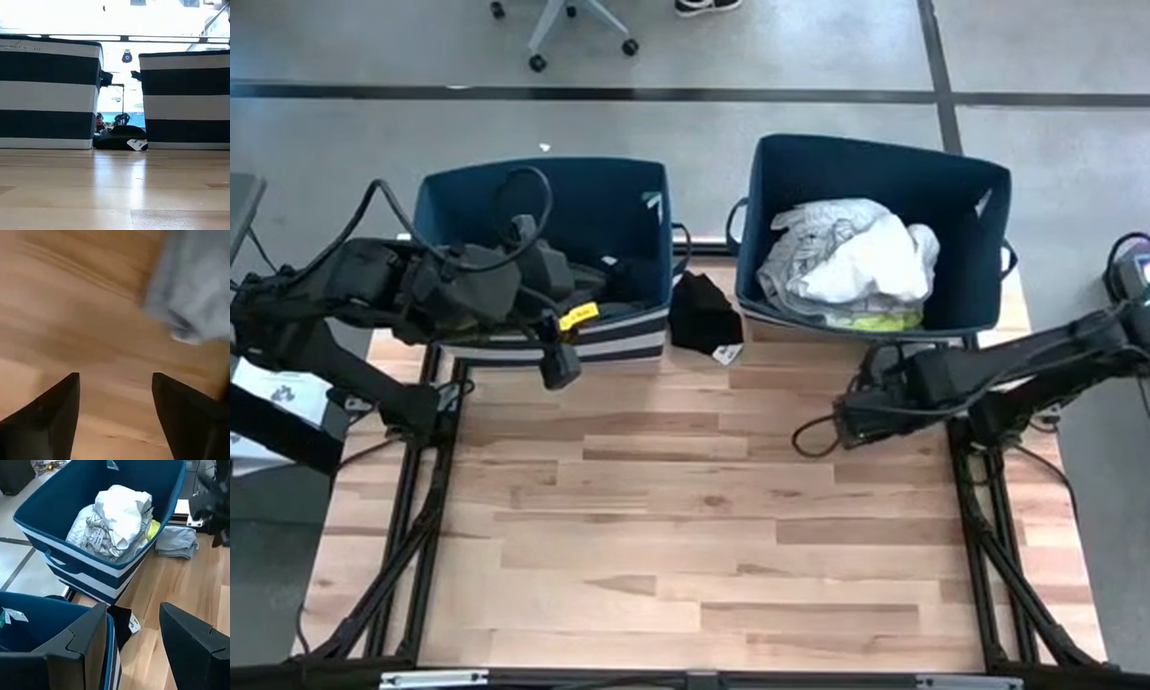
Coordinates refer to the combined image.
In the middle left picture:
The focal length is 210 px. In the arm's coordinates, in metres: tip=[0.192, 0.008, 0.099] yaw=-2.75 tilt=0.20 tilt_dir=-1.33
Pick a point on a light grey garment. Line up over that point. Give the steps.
Light grey garment: pixel (218, 287)
Spot straight below the gripper: (106, 344)
Offset right in the image ~ 0.109 m
Offset up in the image ~ 0.060 m
Image right, in the arm's axes = (cos(yaw), sin(yaw)) = (cos(-2.75), sin(-2.75)) = (-0.924, -0.382)
Image up, in the arm's axes = (-sin(yaw), cos(yaw)) = (0.382, -0.924)
Move = offset right * image right + offset up * image up = 0.109 * (-0.924, -0.382) + 0.060 * (0.382, -0.924) = (-0.078, -0.097) m
New position = tip + move = (0.192, 0.008) + (-0.078, -0.097) = (0.114, -0.089) m
Distance to move = sqrt((-0.078)**2 + (-0.097)**2) = 0.124 m
Lined up to begin with (within 0.02 m)? 0.124 >= 0.02, so no
